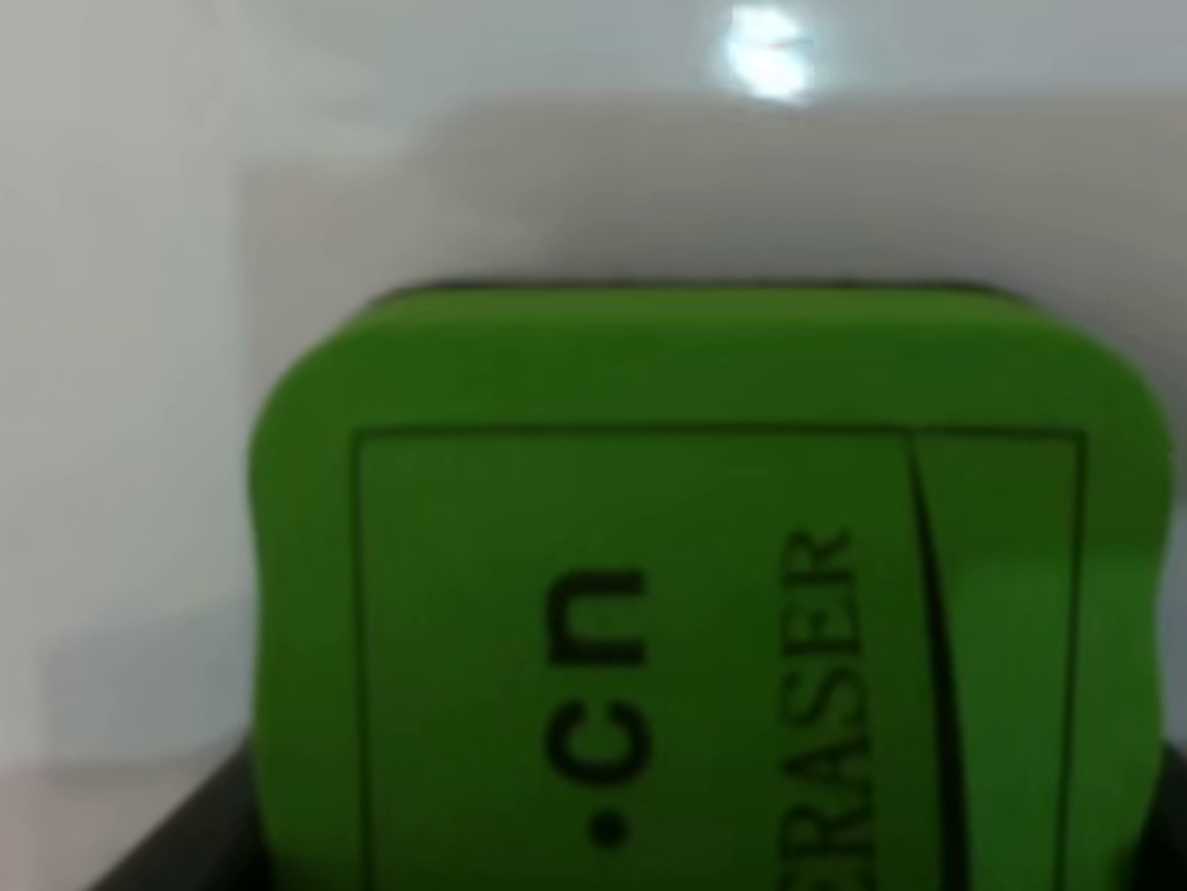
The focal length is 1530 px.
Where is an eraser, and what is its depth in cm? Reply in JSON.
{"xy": [703, 642], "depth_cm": 9.4}
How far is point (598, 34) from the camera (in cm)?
10.8
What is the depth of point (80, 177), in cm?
11.0
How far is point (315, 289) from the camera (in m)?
0.11
